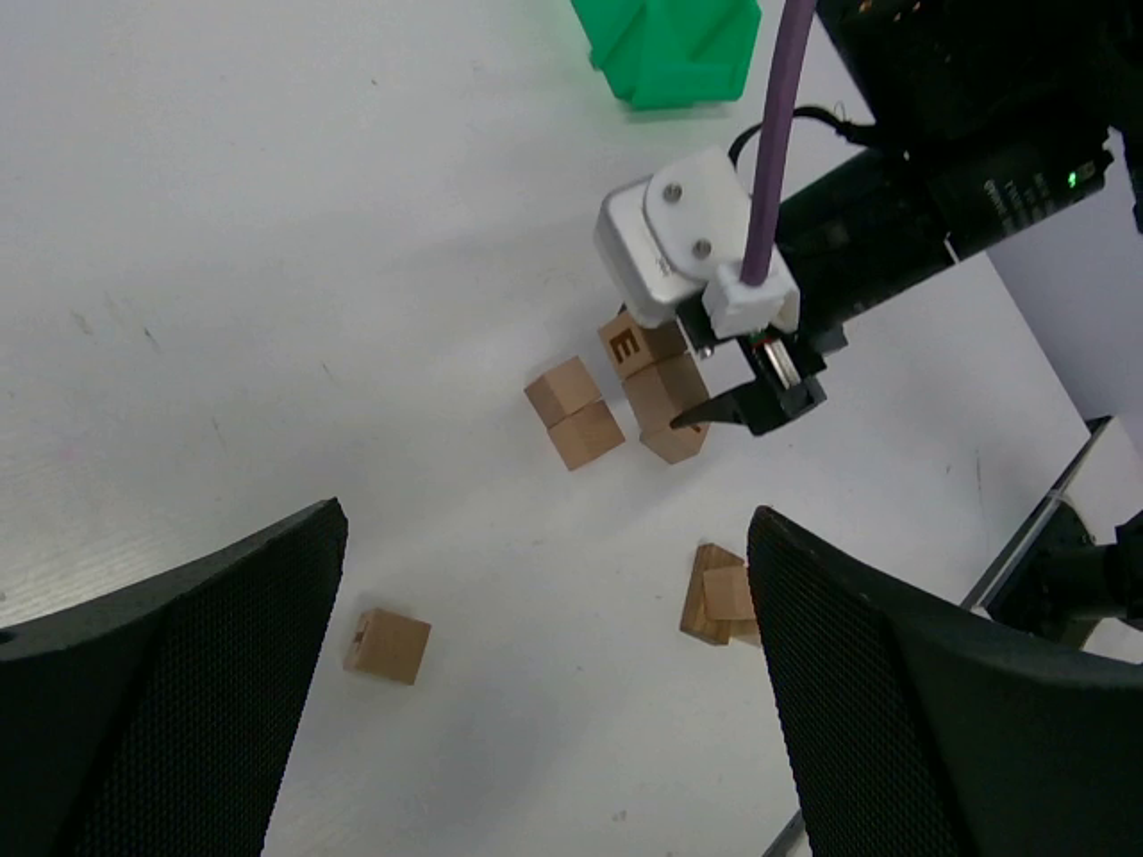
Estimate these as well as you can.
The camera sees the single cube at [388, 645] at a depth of 33.4 cm.
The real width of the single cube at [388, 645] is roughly 3.4 cm.
